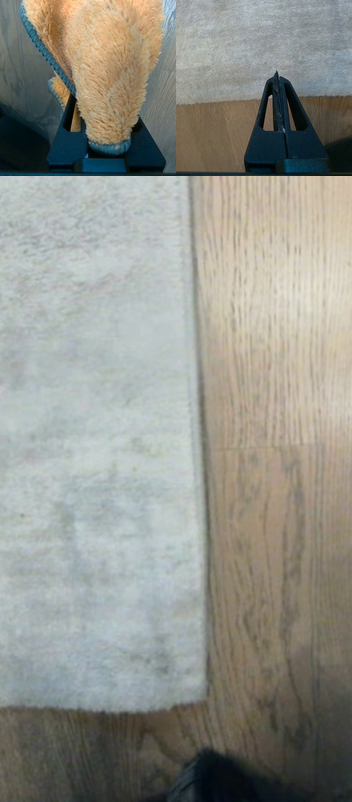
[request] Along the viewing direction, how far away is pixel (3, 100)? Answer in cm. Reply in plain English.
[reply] About 49.5 centimetres from the camera.
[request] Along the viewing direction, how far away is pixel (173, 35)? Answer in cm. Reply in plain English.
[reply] About 39.1 centimetres from the camera.
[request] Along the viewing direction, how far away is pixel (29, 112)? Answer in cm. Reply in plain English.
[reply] About 51.3 centimetres from the camera.
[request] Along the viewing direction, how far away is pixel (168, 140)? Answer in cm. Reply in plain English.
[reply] About 55.2 centimetres from the camera.
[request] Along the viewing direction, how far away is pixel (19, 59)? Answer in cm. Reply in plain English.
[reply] About 43.3 centimetres from the camera.
